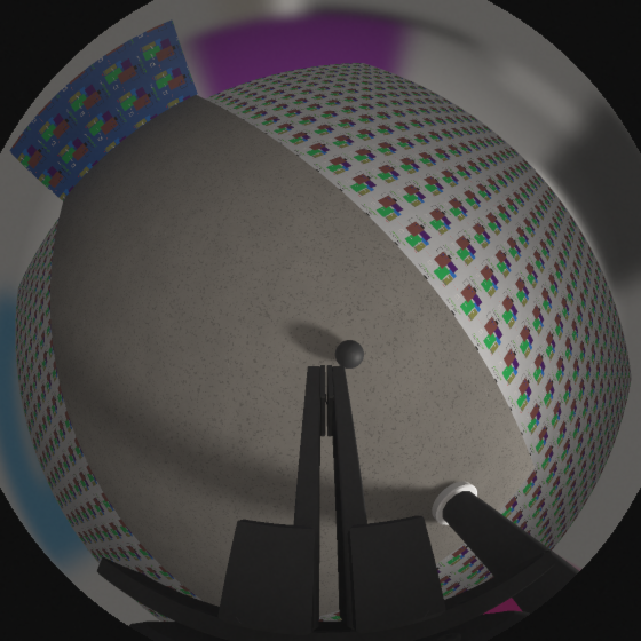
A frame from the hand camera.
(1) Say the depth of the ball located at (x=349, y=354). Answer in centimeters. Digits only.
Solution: 28.3
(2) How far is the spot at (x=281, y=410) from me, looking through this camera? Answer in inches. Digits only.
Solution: 12.0
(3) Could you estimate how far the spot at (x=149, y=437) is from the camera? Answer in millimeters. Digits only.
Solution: 284
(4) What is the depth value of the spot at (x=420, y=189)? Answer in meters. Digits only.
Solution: 1.530
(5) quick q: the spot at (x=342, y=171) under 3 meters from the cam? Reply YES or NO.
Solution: YES.
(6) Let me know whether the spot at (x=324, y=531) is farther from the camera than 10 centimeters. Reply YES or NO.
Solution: YES.
